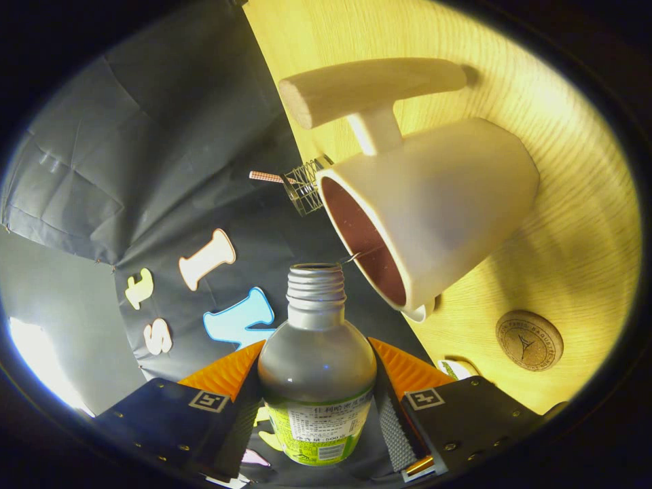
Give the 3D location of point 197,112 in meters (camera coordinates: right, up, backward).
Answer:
(-0.416, 0.511, -0.518)

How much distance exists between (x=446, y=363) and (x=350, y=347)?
358 millimetres

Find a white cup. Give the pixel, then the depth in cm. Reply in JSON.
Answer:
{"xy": [426, 210], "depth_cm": 5.3}

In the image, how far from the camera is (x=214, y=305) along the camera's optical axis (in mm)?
656

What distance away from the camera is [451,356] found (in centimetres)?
31.6

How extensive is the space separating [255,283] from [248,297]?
0.05 m

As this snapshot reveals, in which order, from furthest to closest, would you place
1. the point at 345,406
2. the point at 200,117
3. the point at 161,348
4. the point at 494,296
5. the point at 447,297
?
the point at 161,348 > the point at 200,117 > the point at 447,297 > the point at 494,296 > the point at 345,406

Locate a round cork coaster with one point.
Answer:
(530, 339)

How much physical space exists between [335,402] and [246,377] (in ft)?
0.15

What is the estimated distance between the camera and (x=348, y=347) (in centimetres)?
9.6

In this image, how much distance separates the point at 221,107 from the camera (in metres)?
0.54

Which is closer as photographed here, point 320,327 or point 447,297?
point 320,327

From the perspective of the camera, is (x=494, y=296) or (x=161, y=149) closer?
(x=494, y=296)

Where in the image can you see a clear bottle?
[316, 370]

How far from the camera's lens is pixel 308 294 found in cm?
10.0

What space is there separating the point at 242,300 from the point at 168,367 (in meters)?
0.55

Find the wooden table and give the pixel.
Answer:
[584,223]

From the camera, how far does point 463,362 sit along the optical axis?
0.832ft

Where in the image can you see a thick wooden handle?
(369, 88)

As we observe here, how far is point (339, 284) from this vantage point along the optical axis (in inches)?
4.14

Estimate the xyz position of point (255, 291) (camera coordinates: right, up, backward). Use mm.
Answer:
(-217, -165, -643)

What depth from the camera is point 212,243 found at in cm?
75.2

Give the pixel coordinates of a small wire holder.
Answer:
(305,187)
